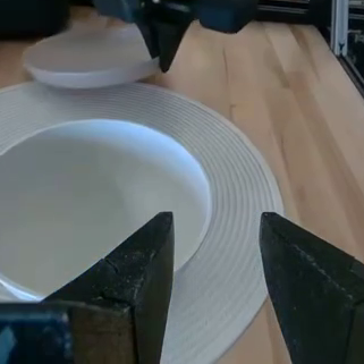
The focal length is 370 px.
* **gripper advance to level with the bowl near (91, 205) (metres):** 0.166
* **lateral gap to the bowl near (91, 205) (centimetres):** left: 8.5
